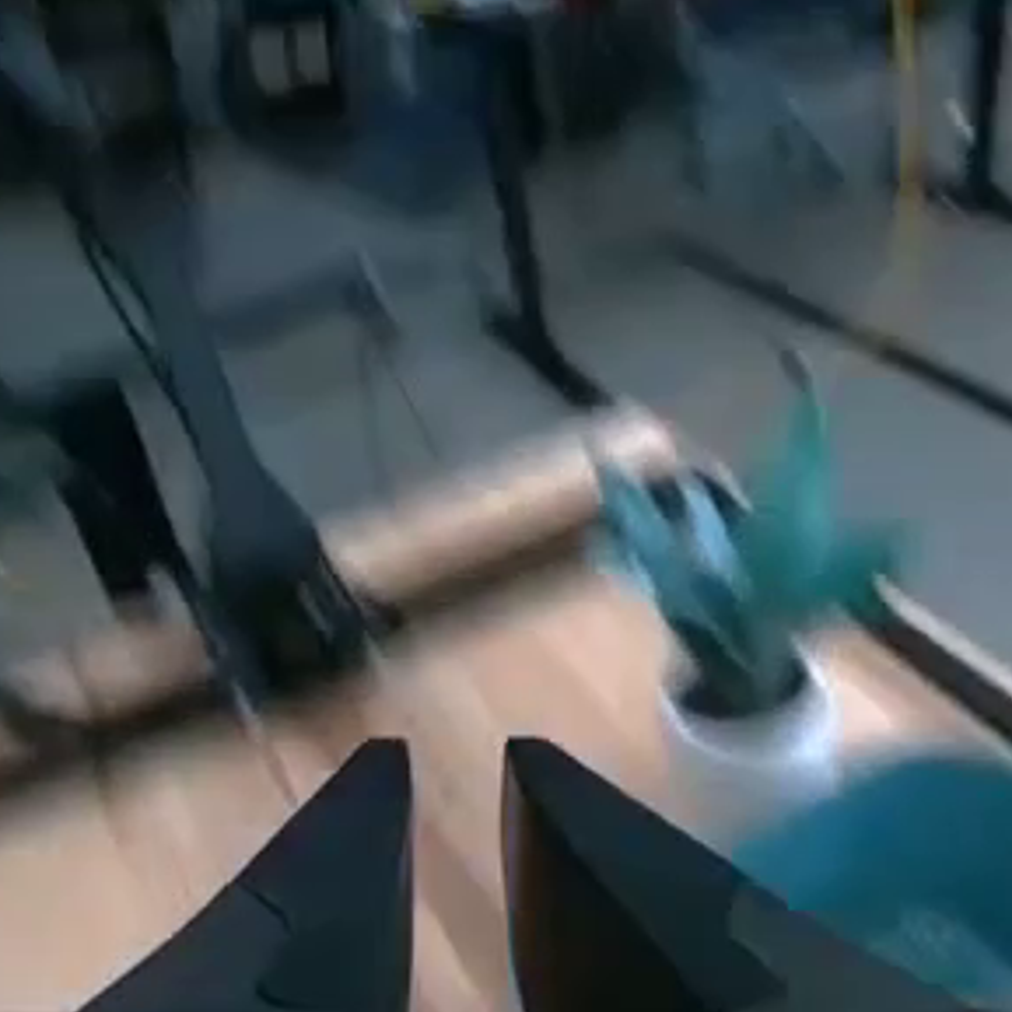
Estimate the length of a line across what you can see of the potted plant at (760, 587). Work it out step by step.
Physical size ≈ 12.4 cm
Edge pixels: (668, 618), (891, 544)
Size in pixels = sqrt((891 - 668)^2 + (618 - 544)^2) = 235 px
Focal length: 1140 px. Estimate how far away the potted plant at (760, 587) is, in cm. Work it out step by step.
Distance = focal length * physical size / size in pixels = 1140 * 12.4 / 235 = 60.2 cm
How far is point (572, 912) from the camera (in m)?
0.081
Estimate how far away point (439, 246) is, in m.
3.895
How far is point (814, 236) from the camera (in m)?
3.326
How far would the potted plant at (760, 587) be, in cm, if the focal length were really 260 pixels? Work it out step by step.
Distance = focal length * physical size / size in pixels = 260 * 12.4 / 235 = 13.7 cm
